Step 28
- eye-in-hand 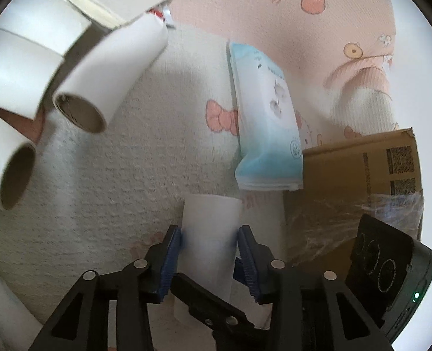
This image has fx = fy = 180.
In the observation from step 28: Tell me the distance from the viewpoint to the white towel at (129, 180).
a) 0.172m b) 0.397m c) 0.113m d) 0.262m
c
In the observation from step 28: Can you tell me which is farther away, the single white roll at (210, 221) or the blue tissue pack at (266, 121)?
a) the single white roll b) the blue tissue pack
b
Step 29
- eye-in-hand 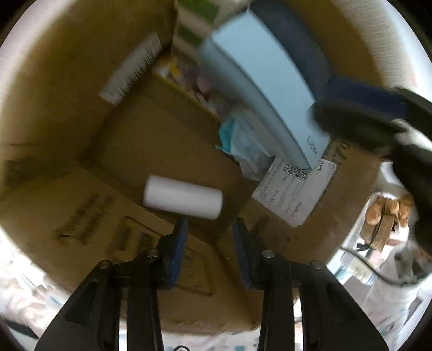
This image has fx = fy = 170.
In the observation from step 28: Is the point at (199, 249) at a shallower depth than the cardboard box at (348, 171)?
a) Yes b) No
a
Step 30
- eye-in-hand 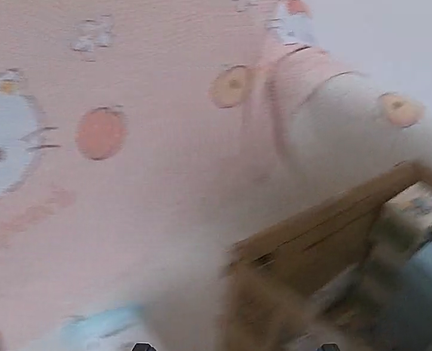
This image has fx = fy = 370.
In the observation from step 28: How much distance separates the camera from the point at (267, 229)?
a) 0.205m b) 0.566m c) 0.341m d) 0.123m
a
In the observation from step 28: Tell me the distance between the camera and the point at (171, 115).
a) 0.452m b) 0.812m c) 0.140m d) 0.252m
c
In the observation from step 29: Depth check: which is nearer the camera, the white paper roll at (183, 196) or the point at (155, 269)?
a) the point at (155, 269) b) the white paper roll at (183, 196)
a
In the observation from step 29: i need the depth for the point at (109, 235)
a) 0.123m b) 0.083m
a
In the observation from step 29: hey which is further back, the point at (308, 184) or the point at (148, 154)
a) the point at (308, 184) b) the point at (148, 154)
b
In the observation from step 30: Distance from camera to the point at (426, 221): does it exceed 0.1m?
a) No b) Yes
b
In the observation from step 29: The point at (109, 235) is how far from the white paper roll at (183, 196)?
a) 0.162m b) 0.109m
b
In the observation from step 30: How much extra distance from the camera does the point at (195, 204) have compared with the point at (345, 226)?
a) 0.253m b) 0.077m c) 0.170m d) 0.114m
a
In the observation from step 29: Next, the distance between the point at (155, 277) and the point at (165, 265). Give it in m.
0.008m
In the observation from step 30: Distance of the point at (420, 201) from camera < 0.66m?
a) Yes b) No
a
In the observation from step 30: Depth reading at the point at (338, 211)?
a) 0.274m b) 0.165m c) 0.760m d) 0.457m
a
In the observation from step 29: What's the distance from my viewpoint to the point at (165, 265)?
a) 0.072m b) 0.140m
a
